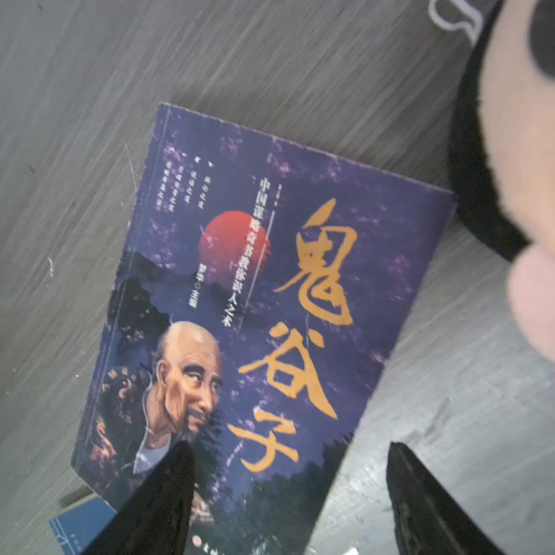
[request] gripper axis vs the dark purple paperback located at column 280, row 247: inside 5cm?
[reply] yep
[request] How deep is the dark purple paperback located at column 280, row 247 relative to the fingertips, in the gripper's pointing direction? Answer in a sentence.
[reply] Projected onto the approach axis, the distance from the fingertips to the dark purple paperback located at column 280, row 247 comes to 65mm.
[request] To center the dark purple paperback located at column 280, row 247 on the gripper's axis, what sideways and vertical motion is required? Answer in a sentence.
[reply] Aligning the claw with the dark purple paperback located at column 280, row 247 in the gripper's own frame takes 8mm left and 39mm up.
